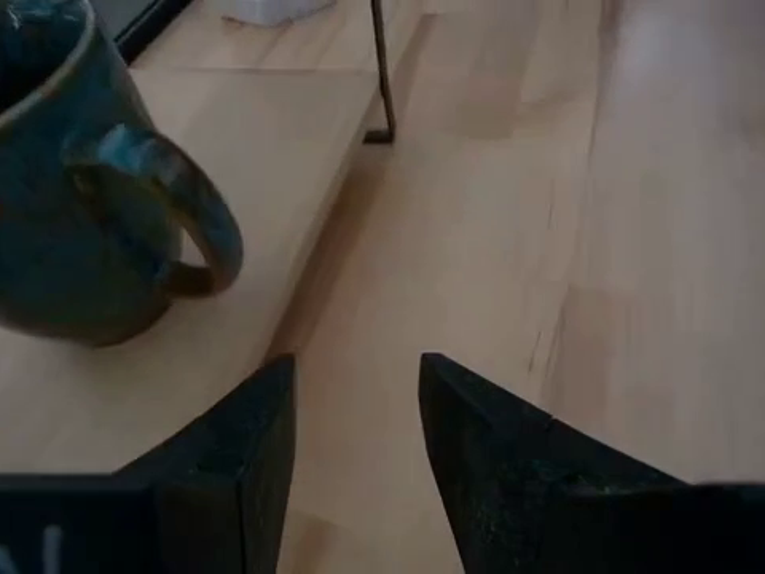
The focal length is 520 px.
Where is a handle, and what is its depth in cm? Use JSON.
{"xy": [136, 152], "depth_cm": 13.0}
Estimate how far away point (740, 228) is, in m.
0.253
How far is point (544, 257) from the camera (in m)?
0.264
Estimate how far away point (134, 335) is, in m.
0.222
